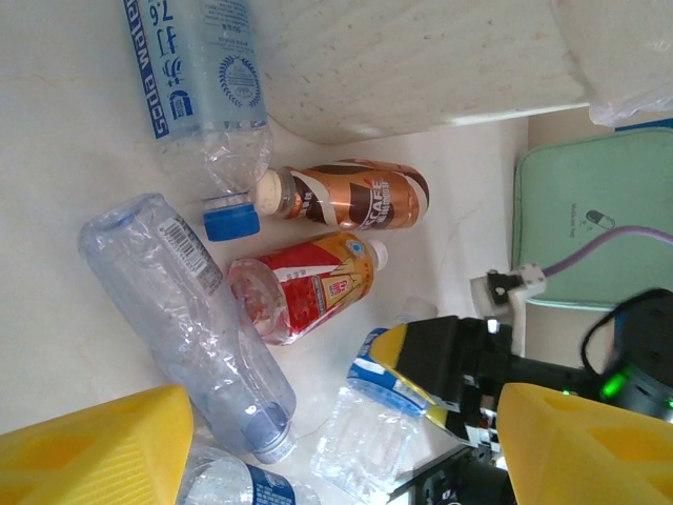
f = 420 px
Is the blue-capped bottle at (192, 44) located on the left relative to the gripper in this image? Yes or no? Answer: Yes.
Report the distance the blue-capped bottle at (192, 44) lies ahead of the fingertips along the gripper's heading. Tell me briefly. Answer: 0.16m ahead.
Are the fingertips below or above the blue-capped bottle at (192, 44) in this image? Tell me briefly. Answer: The fingertips appear below the blue-capped bottle at (192, 44) in the image.
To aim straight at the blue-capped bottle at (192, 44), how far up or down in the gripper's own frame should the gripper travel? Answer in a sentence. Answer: Move 0.08m up.
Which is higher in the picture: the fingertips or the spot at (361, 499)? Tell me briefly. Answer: In the picture, the fingertips appear higher than the spot at (361, 499).
